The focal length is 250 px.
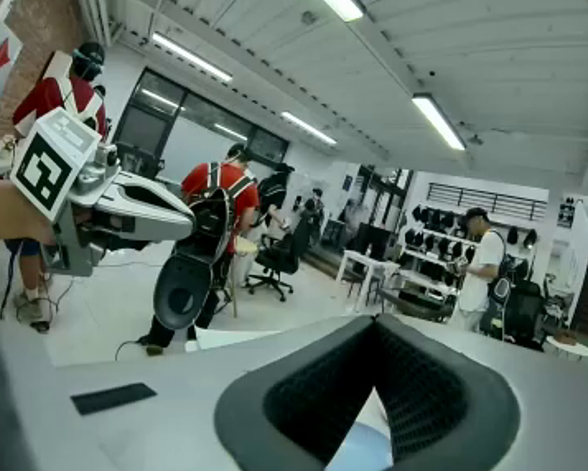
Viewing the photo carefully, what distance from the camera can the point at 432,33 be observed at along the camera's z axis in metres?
1.386

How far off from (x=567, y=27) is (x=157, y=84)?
6190 millimetres

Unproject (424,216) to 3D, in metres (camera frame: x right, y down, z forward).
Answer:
(2.078, -0.269, 3.641)

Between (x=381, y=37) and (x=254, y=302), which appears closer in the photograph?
(x=381, y=37)

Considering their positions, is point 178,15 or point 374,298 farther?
point 374,298

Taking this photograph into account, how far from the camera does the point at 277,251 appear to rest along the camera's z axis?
3341 millimetres

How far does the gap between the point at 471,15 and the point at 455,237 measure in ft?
9.587

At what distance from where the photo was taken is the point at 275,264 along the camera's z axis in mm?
3333

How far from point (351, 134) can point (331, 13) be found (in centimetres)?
272.9

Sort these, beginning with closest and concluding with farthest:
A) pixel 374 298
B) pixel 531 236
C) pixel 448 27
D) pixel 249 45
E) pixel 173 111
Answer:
1. pixel 448 27
2. pixel 531 236
3. pixel 249 45
4. pixel 374 298
5. pixel 173 111

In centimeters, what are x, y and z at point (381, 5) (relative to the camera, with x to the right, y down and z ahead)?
(55.5, -178.1, 136.1)

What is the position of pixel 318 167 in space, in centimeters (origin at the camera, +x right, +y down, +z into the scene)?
(50.4, -149.6, 536.5)

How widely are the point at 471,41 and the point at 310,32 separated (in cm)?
161.3

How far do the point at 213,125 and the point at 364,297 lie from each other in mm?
4497

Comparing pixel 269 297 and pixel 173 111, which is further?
pixel 173 111

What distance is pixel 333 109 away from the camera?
3863 millimetres

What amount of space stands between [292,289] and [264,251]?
2.354ft

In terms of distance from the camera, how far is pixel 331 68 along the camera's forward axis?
8.592ft

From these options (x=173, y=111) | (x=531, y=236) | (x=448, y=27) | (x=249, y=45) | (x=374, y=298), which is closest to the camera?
(x=448, y=27)

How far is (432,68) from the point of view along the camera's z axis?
180.8 centimetres

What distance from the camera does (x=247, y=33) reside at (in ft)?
8.357

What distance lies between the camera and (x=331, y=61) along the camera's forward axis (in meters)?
2.485

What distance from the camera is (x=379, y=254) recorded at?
3.502 meters
